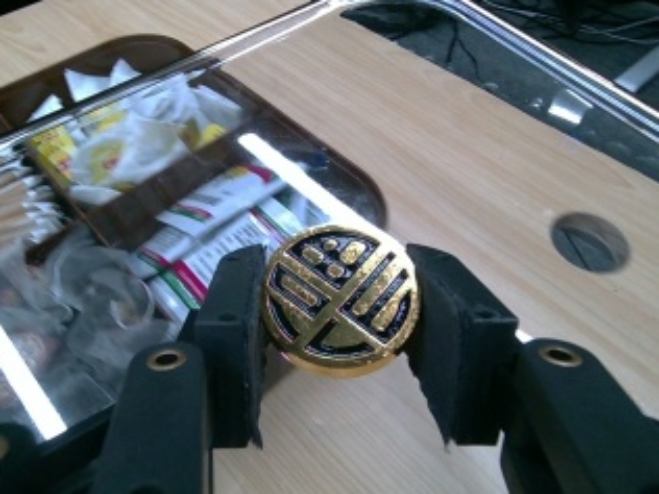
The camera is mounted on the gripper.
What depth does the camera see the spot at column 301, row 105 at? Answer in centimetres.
38.0 cm

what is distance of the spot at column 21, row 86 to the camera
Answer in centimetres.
28.5 cm

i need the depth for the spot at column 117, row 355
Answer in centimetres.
19.0 cm

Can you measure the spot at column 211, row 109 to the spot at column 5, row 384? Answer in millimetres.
201 mm

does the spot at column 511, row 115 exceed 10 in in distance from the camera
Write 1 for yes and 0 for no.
1

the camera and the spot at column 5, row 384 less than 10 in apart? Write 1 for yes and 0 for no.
1

